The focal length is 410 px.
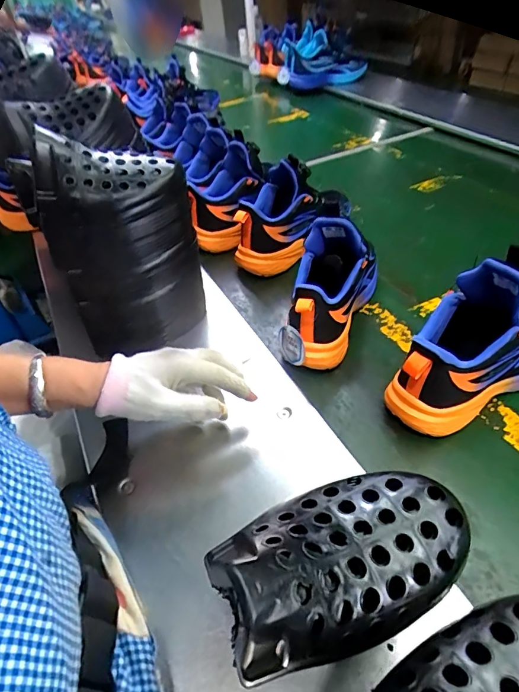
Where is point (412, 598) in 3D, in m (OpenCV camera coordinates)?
(0.075, 0.125, 0.202)

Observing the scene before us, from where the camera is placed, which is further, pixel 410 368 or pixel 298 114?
pixel 298 114

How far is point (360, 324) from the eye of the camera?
0.58 m

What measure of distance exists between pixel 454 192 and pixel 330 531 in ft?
2.61

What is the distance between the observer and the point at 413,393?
413mm

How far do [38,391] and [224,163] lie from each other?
1.805ft

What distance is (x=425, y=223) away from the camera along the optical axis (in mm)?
773

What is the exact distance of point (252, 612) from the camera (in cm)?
17.6

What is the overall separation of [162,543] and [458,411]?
31.0 cm

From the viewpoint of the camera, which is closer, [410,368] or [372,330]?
[410,368]

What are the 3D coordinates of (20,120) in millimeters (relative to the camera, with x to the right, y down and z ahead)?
(-315, -297, 540)

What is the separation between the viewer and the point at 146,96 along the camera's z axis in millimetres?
1310

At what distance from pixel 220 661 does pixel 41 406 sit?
9.74 inches

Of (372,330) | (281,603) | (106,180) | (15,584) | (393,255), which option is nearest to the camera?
(281,603)

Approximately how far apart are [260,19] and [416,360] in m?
1.86

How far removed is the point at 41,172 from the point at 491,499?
54.7cm

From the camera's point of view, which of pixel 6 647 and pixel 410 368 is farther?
pixel 410 368

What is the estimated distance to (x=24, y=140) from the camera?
0.55m

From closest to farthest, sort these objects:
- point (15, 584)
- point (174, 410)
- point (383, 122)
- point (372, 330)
point (15, 584) < point (174, 410) < point (372, 330) < point (383, 122)

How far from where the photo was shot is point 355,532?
220 mm

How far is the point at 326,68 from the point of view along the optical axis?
1.60 metres

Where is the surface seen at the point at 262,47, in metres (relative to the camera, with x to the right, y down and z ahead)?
(0.011, -1.243, 1.701)

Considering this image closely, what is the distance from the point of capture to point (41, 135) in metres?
0.41
